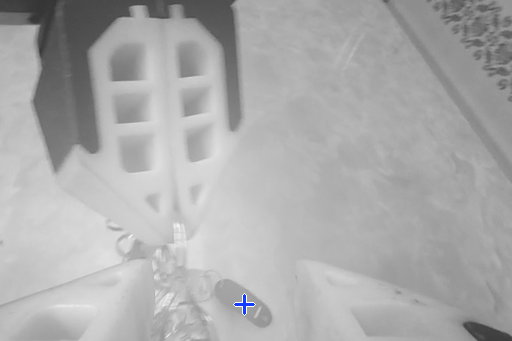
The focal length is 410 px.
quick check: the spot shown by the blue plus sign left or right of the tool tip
Right.

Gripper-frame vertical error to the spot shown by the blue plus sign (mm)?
Down 174 millimeters.

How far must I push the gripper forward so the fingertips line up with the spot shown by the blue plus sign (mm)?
143 millimeters.

